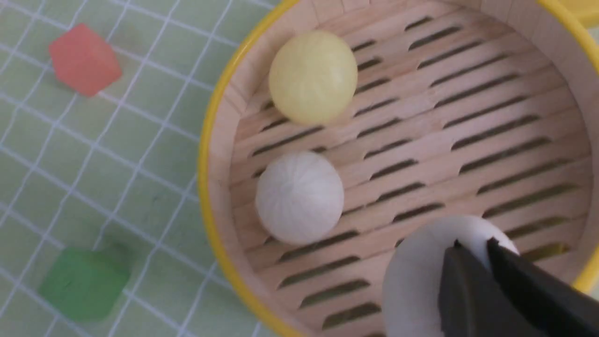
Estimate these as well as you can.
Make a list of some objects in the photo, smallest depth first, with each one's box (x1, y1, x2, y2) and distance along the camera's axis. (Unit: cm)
1. yellow ball: [269, 30, 358, 125], 27.3 cm
2. round wooden steamer basket: [198, 0, 599, 337], 27.3 cm
3. green block: [38, 248, 130, 322], 30.3 cm
4. red block: [49, 23, 122, 96], 36.3 cm

